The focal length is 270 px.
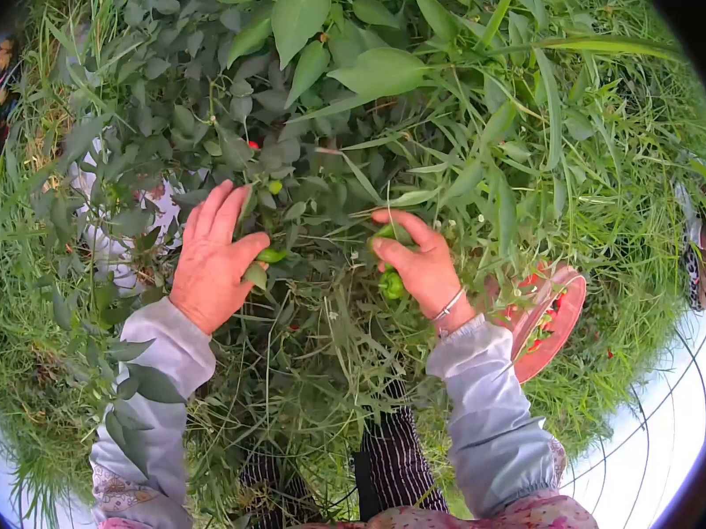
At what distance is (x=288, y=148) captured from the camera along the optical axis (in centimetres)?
25.7

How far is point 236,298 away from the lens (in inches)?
9.47

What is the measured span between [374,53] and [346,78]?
0.078 feet

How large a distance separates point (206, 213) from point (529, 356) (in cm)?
81.0

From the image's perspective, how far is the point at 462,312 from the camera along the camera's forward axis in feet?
0.84

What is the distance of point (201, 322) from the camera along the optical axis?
21.9 centimetres

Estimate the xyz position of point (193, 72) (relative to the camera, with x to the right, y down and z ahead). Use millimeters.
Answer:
(-157, -198, 187)

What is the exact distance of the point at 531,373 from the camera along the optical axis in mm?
583

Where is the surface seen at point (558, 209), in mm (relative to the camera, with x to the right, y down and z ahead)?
(237, -63, 239)

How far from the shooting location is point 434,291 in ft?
0.85

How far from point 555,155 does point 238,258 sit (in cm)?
25.9

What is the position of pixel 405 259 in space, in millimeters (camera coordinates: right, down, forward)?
(53, -5, 273)

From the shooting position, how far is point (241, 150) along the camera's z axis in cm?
20.9

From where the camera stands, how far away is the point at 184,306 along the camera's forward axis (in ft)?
0.70

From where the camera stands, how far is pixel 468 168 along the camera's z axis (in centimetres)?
15.3

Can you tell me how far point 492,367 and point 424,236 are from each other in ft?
0.52
